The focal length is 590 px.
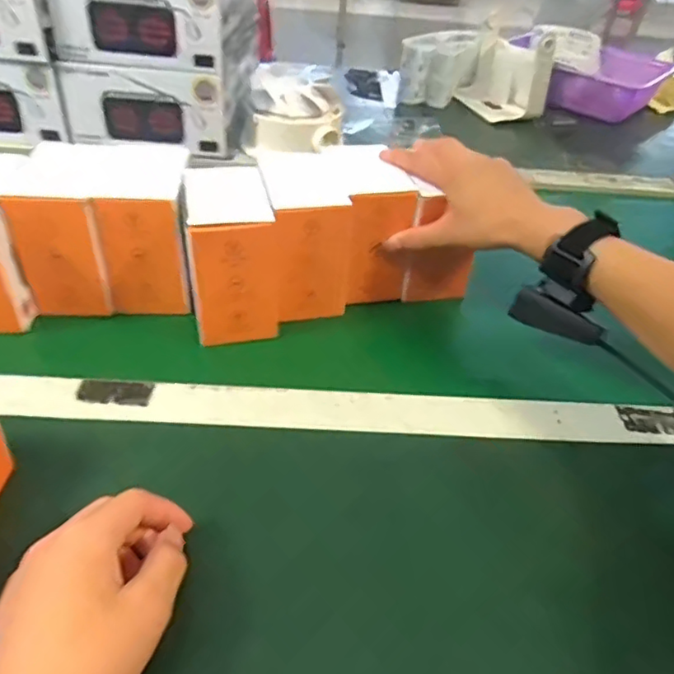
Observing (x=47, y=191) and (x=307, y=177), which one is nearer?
(x=47, y=191)

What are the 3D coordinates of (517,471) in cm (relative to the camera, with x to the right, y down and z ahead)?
(12.4, 9.3, 40.5)

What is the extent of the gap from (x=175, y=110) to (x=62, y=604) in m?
0.588

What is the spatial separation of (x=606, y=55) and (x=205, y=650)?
1066mm

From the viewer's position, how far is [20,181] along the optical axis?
1.467ft

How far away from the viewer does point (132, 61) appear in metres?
0.669

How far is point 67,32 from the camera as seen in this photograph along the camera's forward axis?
0.652 meters

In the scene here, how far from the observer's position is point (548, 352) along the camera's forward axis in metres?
0.509

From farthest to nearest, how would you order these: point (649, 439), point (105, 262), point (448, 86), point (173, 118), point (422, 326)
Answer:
point (448, 86) > point (173, 118) > point (422, 326) > point (105, 262) > point (649, 439)

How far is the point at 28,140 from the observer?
2.368ft

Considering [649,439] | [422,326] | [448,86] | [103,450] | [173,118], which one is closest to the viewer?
[103,450]

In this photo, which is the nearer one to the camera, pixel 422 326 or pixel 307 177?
pixel 307 177

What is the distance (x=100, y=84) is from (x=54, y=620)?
24.50 inches

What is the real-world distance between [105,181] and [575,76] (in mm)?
773

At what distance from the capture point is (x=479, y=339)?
0.544 m

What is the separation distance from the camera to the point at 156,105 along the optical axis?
27.28 inches

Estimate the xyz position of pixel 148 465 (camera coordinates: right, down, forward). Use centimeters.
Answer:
(-11.9, 8.1, 37.2)

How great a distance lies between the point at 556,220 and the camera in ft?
1.398

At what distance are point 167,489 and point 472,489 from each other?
7.77 inches

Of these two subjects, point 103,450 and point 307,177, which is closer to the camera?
point 103,450

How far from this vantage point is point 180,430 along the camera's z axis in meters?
0.398

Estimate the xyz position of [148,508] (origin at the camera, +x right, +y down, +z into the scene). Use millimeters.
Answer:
(-100, 92, 313)

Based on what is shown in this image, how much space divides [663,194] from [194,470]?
0.705 metres
